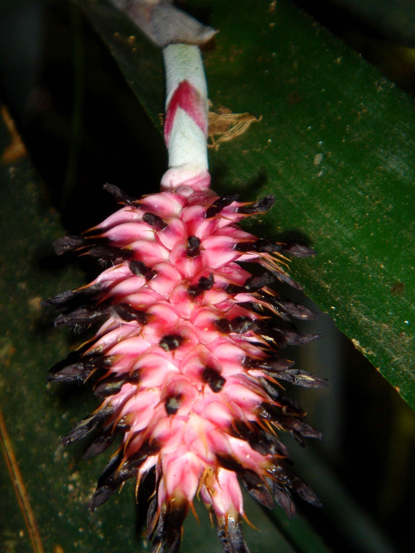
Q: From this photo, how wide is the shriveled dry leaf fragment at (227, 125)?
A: 10 millimetres
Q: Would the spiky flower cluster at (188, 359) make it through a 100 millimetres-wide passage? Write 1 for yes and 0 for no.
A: 1
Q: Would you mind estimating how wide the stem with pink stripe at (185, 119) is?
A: 12 millimetres
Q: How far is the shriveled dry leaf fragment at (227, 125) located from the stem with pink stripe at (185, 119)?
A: 17 millimetres
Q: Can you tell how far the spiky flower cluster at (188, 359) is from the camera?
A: 128 millimetres
